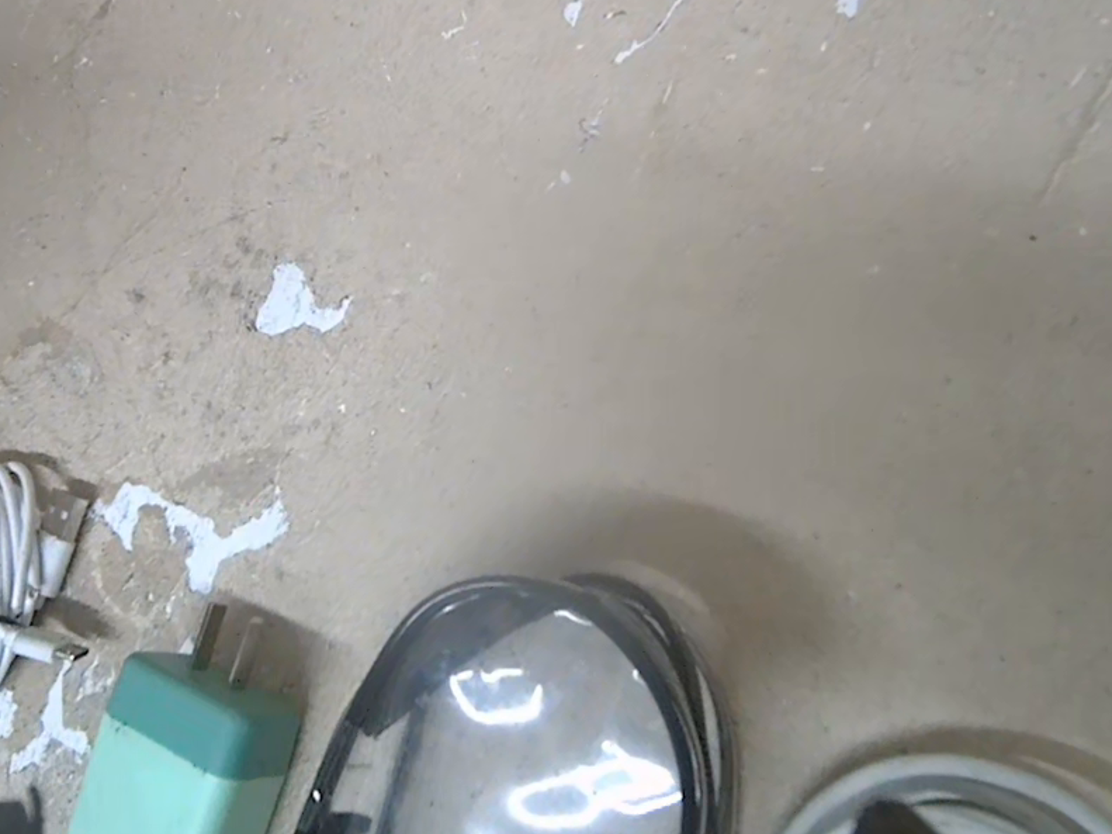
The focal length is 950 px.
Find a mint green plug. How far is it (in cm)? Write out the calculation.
Location: (196, 740)
Edge pixels: (89, 765), (266, 824)
Apparent size = √((266 - 89)² + (824 - 765)²) = 187 px
True size ≈ 4.4 cm
Distance = focal length · true size / apparent size = 950 · 4.4 / 187 = 22.4 cm
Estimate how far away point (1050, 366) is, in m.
0.190
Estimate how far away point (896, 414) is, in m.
0.199
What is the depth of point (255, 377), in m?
0.272
